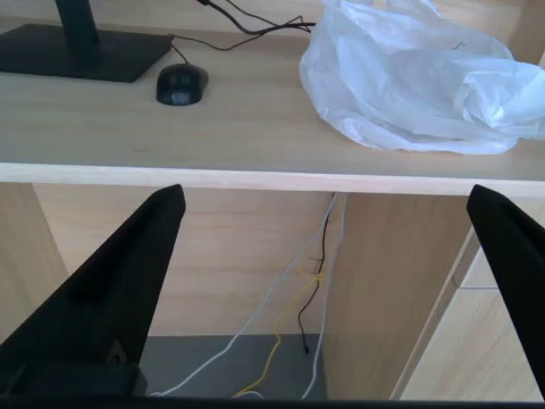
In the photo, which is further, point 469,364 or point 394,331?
point 394,331

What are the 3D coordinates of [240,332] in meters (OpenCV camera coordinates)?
(-0.102, 0.409, 1.180)

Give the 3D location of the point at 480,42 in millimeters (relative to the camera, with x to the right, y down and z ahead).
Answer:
(250, -195, 425)

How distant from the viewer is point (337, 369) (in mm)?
935

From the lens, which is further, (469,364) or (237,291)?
(237,291)

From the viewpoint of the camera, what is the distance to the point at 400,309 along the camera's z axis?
56.2cm

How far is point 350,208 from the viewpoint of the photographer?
32.33 inches

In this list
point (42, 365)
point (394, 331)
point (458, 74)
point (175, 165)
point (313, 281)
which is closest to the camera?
point (42, 365)

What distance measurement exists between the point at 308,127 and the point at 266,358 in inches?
36.37

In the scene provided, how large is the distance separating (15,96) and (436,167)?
450mm

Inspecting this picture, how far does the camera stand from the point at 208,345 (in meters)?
1.150

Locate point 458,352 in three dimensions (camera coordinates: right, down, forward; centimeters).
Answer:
(25.8, 20.7, 48.8)

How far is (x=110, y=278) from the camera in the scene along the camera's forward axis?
9.0cm

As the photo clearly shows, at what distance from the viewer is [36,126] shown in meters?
0.366

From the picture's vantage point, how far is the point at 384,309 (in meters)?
0.631

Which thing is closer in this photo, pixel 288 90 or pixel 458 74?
pixel 458 74

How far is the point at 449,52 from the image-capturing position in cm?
27.2

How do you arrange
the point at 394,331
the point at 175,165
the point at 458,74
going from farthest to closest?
the point at 394,331 > the point at 175,165 > the point at 458,74

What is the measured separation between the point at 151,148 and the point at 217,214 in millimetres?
581

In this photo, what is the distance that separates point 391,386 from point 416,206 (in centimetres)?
30.8

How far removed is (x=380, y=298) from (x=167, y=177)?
18.77 inches

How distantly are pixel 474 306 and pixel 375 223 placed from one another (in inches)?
10.27

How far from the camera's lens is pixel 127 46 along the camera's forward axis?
0.572m
